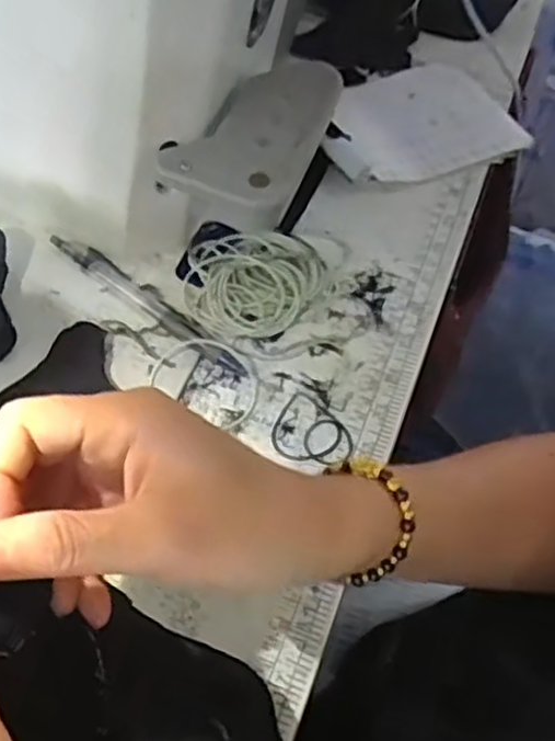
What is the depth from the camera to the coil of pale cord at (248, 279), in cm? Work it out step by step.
Edge pixels: (185, 282), (329, 282)
Real size across the line of sight ≈ 8.7 cm
Size in the image = 329 - 185 = 144 px
Focal length ≈ 770 px
Distance from the camera = focal length · real size / size in the image = 770 · 8.7 / 144 = 46.5 cm
